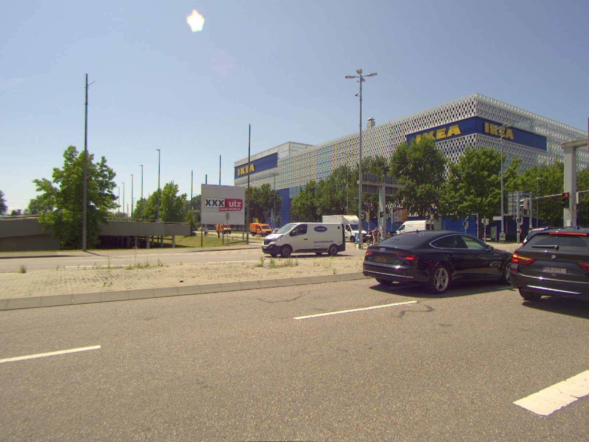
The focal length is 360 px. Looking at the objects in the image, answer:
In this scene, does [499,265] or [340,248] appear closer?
[499,265]

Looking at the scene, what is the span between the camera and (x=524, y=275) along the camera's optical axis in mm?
6788

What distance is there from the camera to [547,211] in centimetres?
6342

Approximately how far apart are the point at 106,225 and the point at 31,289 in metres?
27.3

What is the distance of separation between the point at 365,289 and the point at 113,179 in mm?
27260

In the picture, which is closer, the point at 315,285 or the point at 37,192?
the point at 315,285

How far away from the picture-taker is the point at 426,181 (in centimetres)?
6812

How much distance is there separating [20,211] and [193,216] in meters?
34.6

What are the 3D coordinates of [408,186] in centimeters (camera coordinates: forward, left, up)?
(6964, -2150, 632)

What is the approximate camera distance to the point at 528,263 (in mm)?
6753

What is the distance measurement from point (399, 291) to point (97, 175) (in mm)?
28519

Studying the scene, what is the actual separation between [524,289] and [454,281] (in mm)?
2285

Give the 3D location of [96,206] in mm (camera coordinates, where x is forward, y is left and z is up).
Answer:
(26790, 15021, 1060)

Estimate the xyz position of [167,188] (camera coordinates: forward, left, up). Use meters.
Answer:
(74.28, 26.48, 6.45)

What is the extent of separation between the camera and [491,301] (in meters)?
7.13

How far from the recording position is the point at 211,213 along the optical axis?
1557 inches

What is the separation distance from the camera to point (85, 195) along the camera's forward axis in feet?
88.2

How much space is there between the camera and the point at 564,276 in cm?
632

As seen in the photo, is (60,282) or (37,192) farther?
(37,192)

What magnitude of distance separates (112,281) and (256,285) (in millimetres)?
3194

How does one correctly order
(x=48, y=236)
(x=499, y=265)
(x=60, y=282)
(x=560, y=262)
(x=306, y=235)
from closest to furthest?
(x=560, y=262) → (x=499, y=265) → (x=60, y=282) → (x=306, y=235) → (x=48, y=236)

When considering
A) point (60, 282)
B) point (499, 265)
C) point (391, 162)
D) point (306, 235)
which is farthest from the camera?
point (391, 162)

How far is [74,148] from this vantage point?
90.9ft
